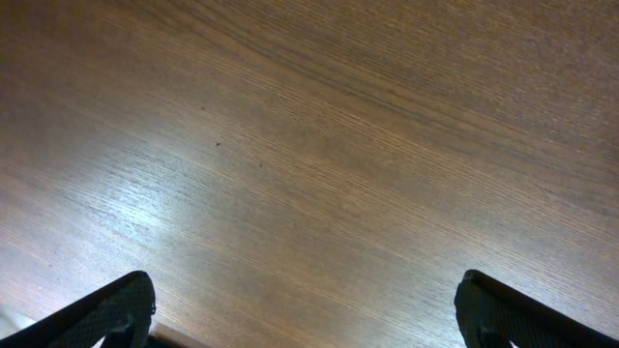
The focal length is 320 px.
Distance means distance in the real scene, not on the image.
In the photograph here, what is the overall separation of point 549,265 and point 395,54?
8.31 inches

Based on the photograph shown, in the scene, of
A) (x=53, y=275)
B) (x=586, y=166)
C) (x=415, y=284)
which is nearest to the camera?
(x=586, y=166)

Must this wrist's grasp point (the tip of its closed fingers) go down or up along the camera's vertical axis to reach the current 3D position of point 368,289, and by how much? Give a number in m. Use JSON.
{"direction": "down", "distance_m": 0.072}

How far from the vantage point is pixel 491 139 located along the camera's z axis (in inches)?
9.22

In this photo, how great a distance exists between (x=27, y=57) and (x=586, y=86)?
1.488ft

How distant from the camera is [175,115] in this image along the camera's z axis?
27.2cm

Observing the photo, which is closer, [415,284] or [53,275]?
[415,284]

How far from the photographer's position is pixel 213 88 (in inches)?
10.22

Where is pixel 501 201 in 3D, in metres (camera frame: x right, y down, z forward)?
(0.150, 0.021, 0.245)

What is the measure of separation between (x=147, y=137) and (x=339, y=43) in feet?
0.616

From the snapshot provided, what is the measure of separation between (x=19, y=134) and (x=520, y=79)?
44.4cm

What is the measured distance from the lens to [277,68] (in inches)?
9.71

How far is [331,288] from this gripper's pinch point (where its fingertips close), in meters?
0.213

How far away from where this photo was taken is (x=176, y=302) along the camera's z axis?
33.2cm

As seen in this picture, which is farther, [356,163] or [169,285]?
[169,285]

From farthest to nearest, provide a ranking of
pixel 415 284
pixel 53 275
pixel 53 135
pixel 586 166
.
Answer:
pixel 53 275 → pixel 53 135 → pixel 415 284 → pixel 586 166

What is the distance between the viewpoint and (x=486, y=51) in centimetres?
21.9

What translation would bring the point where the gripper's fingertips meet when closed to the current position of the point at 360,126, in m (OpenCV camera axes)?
(0.040, -0.072, 0.153)

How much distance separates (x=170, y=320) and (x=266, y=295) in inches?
4.77

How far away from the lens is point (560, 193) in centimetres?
23.7

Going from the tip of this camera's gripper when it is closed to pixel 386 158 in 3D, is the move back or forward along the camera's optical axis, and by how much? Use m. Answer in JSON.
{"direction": "forward", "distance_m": 0.156}

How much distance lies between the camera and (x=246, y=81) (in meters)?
0.253

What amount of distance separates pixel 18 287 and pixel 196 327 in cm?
22.5

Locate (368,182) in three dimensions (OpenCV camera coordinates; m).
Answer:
(0.048, 0.006, 0.260)

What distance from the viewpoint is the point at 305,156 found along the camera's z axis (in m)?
0.263

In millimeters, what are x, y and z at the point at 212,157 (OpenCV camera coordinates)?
(-87, -16, 277)

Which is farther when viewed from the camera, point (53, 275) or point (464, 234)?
point (53, 275)
